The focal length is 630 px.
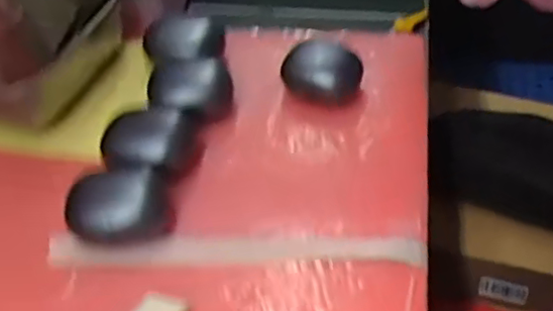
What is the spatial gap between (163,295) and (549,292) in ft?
1.290

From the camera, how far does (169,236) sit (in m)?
0.390

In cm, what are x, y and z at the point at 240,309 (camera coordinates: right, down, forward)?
(-1.9, 8.6, 35.0)

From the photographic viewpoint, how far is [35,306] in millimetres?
367

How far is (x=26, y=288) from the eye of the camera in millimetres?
375

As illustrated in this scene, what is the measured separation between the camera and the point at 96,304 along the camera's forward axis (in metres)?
0.361

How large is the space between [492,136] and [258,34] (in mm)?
281

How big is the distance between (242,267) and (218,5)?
27.6 centimetres

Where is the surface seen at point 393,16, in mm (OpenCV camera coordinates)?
(102, -119, 547)

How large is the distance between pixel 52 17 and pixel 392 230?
1.000ft

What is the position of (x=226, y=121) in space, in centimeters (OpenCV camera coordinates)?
(-3.2, -2.2, 45.7)

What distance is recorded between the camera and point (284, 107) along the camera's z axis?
0.465 meters

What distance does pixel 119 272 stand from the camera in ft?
1.235

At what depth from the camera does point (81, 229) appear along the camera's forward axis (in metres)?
0.384

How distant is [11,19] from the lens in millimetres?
444

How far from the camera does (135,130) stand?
1.421 feet
